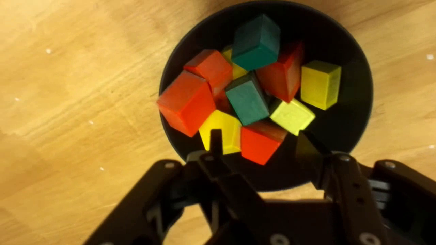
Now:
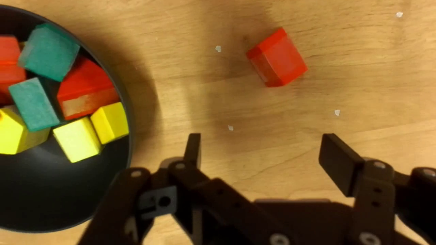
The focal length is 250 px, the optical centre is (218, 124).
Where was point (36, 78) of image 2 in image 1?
[250, 81]
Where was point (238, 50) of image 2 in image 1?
out of view
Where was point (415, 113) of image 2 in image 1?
out of view
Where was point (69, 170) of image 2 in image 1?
hidden
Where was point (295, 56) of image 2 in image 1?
out of view
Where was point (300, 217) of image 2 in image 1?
on the gripper
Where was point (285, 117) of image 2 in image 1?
out of view
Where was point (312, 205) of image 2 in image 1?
on the gripper
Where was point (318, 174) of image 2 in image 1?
out of view
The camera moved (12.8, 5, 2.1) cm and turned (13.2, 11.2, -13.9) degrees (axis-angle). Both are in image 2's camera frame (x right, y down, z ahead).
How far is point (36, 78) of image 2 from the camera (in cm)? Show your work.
Same point in image 1: (250, 81)
Lens distortion: small
Without the rotation = (250, 81) rotated by (-13.2, -11.2, 13.9) degrees = (203, 142)
Parallax in x = 203 - 36 = 167 px
Pixels from centre = 203 - 218 = -15 px
Depth = (focal length * move right - pixels from centre * move ahead) / parallax = (250 * 12.8 - (-15) * 2.1) / 167 = (3200 - (-31.5)) / 167 = 3231.5 / 167 = 19.4 cm
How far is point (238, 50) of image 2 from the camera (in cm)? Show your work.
Same point in image 1: out of view, so can't triangulate
Depth by eye ≈ 22.9 cm
